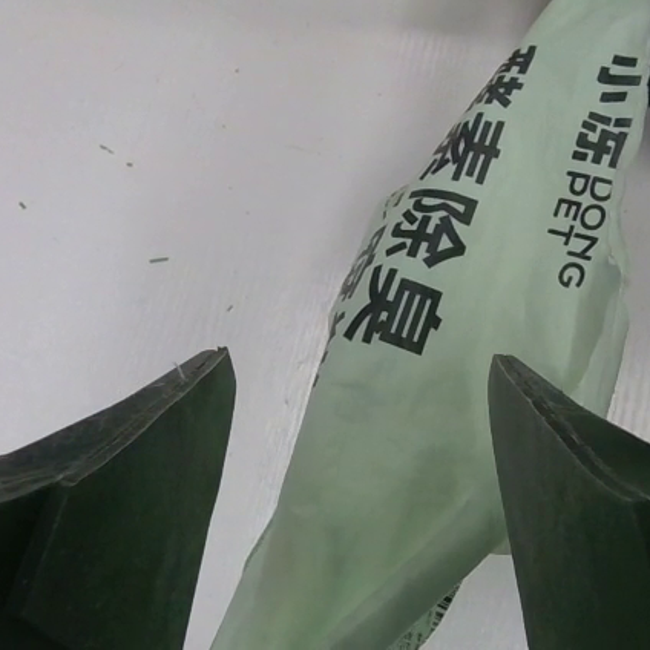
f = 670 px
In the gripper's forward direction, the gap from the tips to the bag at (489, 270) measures three centimetres.
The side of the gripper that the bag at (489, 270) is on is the right.
